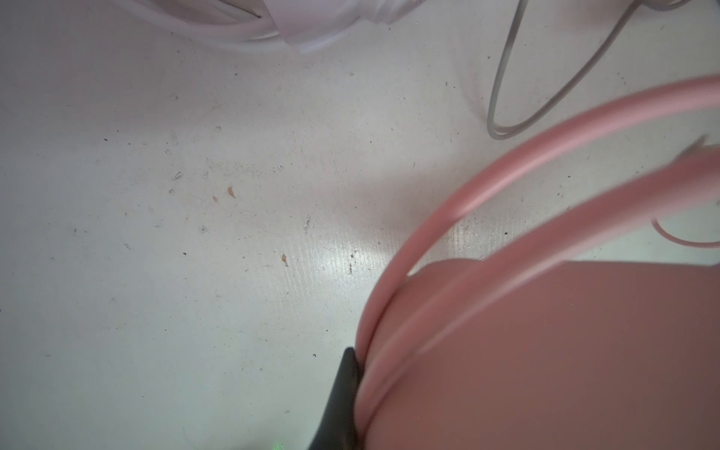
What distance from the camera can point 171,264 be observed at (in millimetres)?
194

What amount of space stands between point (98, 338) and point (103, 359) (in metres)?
0.020

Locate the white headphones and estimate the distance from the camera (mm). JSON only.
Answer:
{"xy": [296, 23], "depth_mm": 115}

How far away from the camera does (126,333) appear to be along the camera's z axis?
0.206m

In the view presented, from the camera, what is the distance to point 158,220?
7.19 inches

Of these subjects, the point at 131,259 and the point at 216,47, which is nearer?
the point at 216,47

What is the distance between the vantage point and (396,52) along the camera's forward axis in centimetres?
17.5

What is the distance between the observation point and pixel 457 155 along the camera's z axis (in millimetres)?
207

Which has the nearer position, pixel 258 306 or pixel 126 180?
pixel 126 180

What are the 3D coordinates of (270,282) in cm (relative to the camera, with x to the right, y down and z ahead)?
(-7.7, 4.9, 21.4)

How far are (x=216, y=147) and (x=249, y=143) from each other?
0.022 meters

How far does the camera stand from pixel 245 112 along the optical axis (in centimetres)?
17.1

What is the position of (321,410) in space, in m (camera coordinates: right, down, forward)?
(-0.043, 0.192, 0.272)

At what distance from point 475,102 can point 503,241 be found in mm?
123

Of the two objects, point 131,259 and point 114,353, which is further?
point 114,353

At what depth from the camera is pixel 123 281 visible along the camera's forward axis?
0.192 metres

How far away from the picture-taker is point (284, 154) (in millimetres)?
183

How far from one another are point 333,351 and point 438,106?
0.227 m
